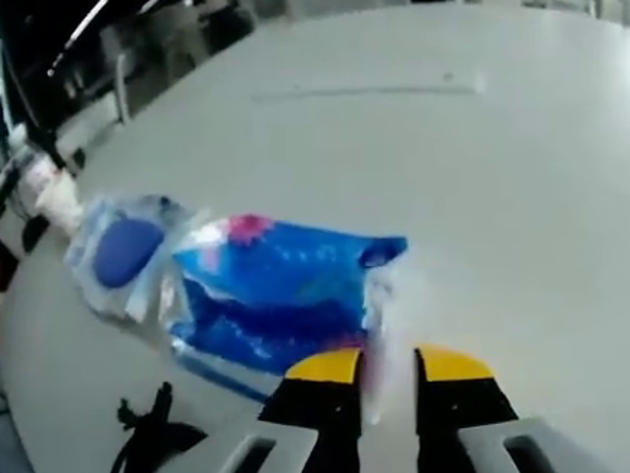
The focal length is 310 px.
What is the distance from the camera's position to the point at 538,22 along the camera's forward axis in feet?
1.278

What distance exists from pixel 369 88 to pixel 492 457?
1.148 ft

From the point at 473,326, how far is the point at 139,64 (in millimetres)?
4635

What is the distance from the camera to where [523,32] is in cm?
35.6

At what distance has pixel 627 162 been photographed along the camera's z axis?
0.142 metres

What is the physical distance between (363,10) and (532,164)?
81.6cm

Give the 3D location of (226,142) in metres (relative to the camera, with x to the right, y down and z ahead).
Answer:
(-0.107, -0.106, 0.336)

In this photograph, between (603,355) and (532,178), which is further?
(532,178)

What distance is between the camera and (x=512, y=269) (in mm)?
138

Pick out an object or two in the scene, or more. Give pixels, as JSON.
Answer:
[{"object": "blue packet", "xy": [275, 303]}]

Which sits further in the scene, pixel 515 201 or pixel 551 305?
pixel 515 201

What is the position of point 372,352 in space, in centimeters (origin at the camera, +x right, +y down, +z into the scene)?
(2.6, 5.6, 14.0)

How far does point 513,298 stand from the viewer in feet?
0.423

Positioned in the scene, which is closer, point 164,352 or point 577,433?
point 577,433

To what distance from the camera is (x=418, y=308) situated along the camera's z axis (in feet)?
0.479

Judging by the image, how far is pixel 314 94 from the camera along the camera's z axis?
0.349 meters

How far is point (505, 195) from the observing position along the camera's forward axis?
169 millimetres

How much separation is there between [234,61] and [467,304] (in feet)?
2.424
